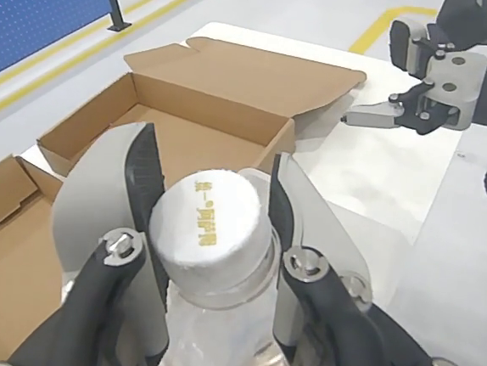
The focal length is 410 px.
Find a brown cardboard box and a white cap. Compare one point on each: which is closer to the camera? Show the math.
Brown cardboard box: at (221, 104), depth: about 63.9 cm
White cap: at (209, 231), depth: about 10.9 cm
Depths: 10.9 < 63.9
Closer to the camera: white cap
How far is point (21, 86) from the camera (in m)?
2.508
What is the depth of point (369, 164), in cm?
58.7
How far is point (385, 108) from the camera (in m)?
0.378
